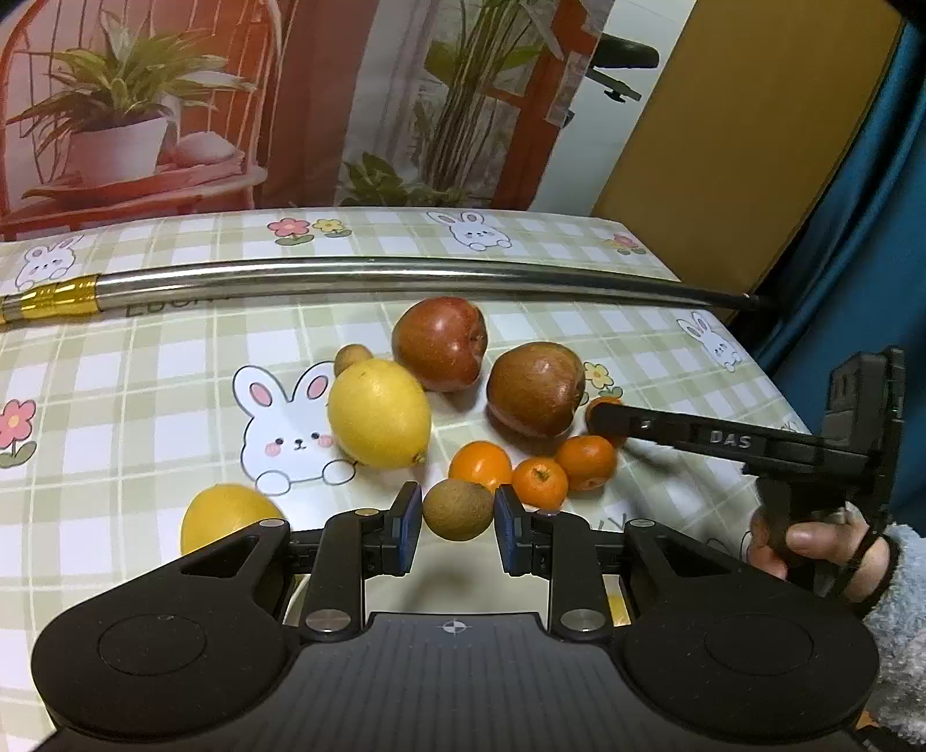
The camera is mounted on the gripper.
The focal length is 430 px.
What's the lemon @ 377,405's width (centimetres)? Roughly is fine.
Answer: about 5 cm
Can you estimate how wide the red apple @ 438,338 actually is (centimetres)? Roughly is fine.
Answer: about 6 cm
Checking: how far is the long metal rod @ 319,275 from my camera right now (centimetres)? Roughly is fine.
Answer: about 30 cm
